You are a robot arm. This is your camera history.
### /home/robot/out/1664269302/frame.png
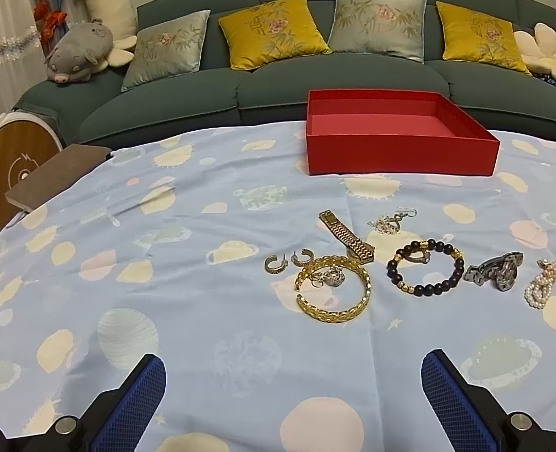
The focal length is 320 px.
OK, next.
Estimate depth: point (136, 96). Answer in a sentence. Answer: The distance from the camera to point (136, 96) is 113.2 centimetres.
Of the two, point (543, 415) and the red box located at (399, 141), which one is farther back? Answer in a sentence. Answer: In this photo, of point (543, 415) and the red box located at (399, 141), the more distant one is the red box located at (399, 141).
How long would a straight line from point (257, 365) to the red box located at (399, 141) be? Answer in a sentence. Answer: The segment joining point (257, 365) and the red box located at (399, 141) has a length of 27.8 centimetres.
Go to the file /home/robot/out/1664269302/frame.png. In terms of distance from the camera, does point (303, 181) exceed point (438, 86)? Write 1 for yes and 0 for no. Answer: 0
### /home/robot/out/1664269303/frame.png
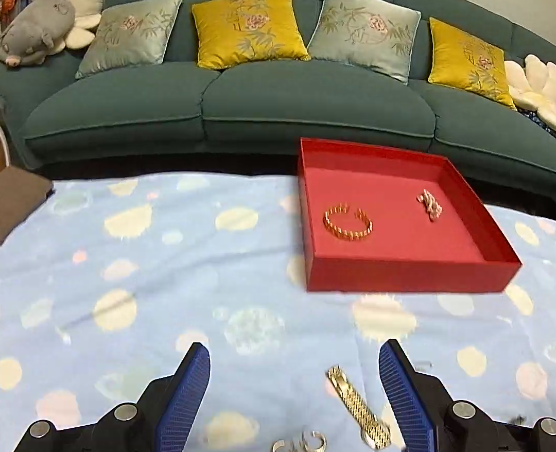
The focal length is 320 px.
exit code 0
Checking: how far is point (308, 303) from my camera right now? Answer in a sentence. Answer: The distance between the lens and point (308, 303) is 28.6 centimetres.
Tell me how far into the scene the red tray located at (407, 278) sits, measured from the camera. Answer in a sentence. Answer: In camera coordinates, the red tray located at (407, 278) has a depth of 28.3 centimetres.
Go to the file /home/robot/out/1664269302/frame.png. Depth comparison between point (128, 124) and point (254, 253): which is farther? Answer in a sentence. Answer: Between point (128, 124) and point (254, 253), the one lying at greater depth is point (128, 124).
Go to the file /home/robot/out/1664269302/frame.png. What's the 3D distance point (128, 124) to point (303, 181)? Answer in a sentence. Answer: The distance from point (128, 124) to point (303, 181) is 97.5 centimetres.
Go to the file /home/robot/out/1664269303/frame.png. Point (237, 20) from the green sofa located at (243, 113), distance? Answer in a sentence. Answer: Point (237, 20) and the green sofa located at (243, 113) sit about 52.3 centimetres from each other.
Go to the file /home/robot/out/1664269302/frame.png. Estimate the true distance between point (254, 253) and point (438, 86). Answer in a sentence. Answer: The distance from point (254, 253) to point (438, 86) is 95.8 centimetres.
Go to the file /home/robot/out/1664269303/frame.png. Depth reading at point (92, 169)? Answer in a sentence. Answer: Looking through the camera, point (92, 169) is about 120.8 centimetres away.
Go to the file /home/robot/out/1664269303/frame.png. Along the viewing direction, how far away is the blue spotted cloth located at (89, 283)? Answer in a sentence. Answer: The distance from the camera to the blue spotted cloth located at (89, 283) is 28.9 centimetres.
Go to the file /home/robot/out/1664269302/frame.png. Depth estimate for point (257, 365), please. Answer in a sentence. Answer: In camera coordinates, point (257, 365) has a depth of 18.8 centimetres.
